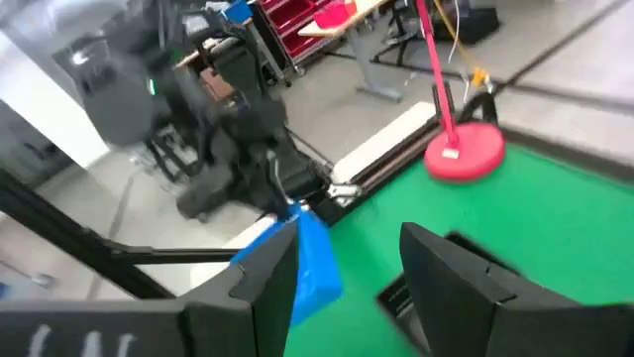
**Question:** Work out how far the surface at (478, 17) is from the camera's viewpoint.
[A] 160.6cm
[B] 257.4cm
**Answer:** B

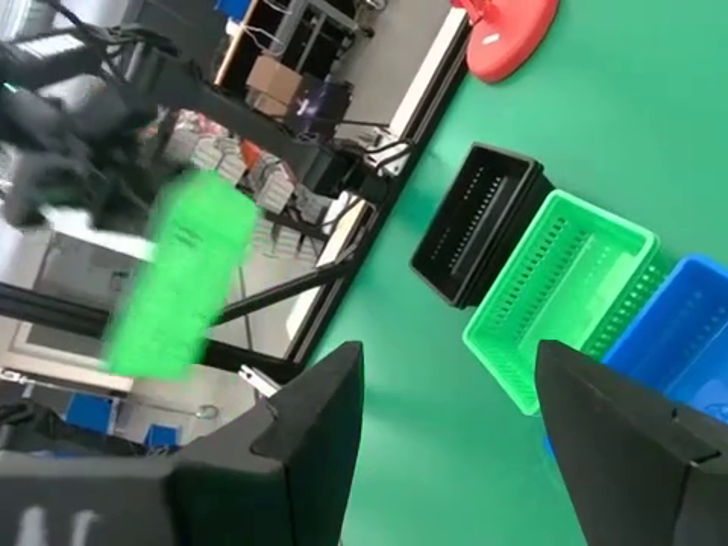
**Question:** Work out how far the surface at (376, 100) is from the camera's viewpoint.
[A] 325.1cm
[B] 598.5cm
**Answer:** A

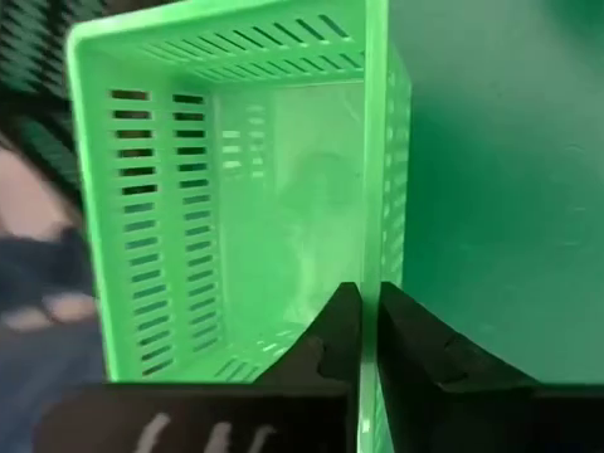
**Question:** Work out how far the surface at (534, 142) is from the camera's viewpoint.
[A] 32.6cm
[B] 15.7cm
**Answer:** B

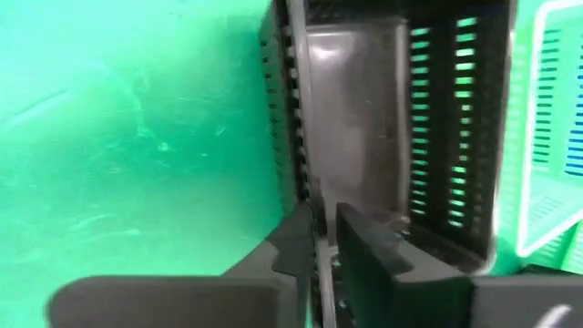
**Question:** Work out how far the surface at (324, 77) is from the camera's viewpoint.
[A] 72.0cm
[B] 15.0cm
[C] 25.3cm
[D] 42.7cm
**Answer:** B

